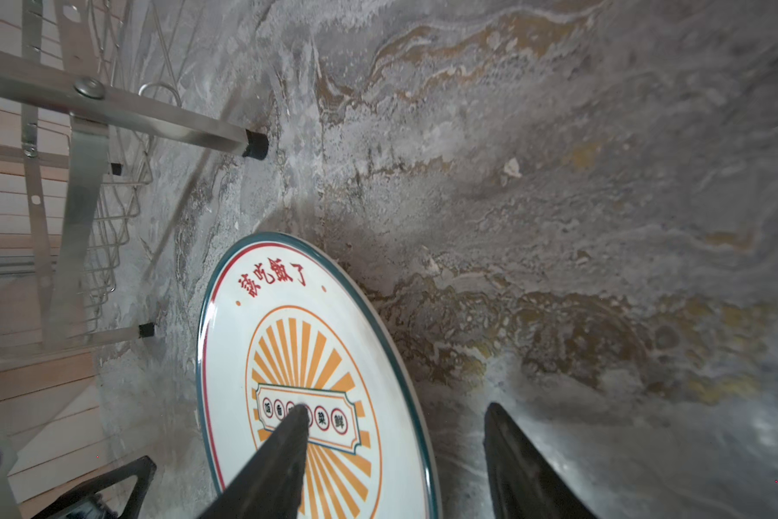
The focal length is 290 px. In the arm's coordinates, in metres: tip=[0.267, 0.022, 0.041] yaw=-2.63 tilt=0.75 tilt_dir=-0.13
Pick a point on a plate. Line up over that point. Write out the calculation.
Plate: pixel (295, 341)
Spot straight below the gripper: (448, 382)
Offset right in the image: about -0.096 m
Offset up in the image: about 0.000 m
Image right, in the arm's axes = (cos(yaw), sin(yaw)) = (cos(-2.63), sin(-2.63)) = (-0.872, -0.490)
Image up, in the arm's axes = (-sin(yaw), cos(yaw)) = (0.490, -0.872)
Move = offset right * image right + offset up * image up = -0.096 * (-0.872, -0.490) + 0.000 * (0.490, -0.872) = (0.084, 0.047) m
Goal = tip + move = (0.267, 0.022) + (0.084, 0.047) = (0.351, 0.069) m
Length of the move = sqrt(0.084^2 + 0.047^2) = 0.096 m
Lined up before the move (within 0.02 m)? 0.096 >= 0.02, so no
